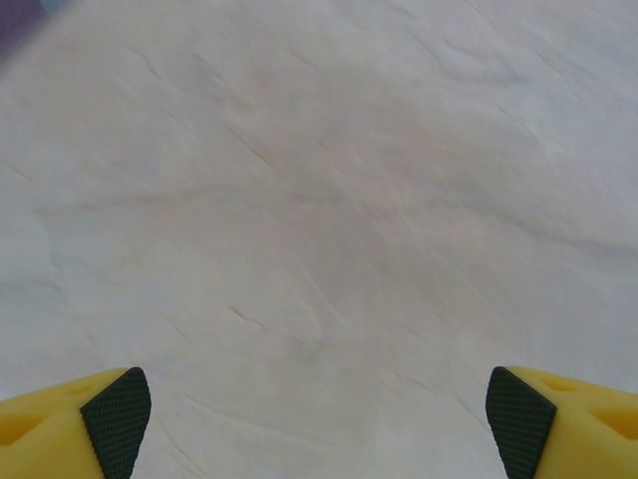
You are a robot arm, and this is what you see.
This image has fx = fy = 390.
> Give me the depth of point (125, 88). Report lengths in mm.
276mm
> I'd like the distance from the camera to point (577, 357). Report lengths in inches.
9.2in
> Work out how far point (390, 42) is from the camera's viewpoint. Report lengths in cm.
29.8cm
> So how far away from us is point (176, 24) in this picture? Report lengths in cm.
29.5cm
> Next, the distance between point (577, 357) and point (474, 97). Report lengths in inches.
7.4in
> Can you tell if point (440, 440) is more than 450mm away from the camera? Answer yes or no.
no
